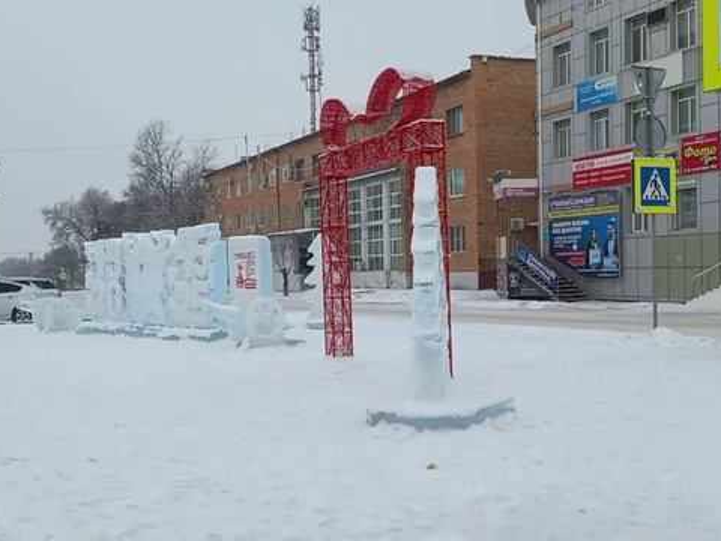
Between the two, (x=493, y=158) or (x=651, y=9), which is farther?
(x=493, y=158)

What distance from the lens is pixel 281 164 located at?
220 feet

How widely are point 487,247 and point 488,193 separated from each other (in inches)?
105

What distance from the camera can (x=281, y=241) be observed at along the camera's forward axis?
66.9m

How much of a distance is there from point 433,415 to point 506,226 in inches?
1428

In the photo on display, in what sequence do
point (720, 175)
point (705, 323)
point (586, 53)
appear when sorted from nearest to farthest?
point (705, 323) → point (720, 175) → point (586, 53)

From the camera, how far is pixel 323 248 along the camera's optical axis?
1538 centimetres

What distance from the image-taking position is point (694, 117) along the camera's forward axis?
1222 inches

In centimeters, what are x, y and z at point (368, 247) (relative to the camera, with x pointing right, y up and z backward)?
(51, 147, -5568)

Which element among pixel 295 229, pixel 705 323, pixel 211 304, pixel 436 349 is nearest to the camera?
pixel 436 349

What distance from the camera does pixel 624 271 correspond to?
112 feet

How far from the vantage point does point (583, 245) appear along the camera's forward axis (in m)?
36.0

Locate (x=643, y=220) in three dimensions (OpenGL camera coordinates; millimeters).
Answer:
(10396, 1850, -32942)

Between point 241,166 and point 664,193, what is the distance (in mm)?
62373

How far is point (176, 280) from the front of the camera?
1937 cm

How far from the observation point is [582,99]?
35.7 m

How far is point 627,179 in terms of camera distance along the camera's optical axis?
109 ft

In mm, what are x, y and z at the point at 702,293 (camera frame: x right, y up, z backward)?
(11628, -794, -30623)

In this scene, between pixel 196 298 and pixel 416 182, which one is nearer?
pixel 416 182

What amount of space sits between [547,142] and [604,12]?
5745 mm

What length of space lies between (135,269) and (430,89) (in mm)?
11176

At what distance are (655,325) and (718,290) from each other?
43.9 ft

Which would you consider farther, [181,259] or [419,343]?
[181,259]
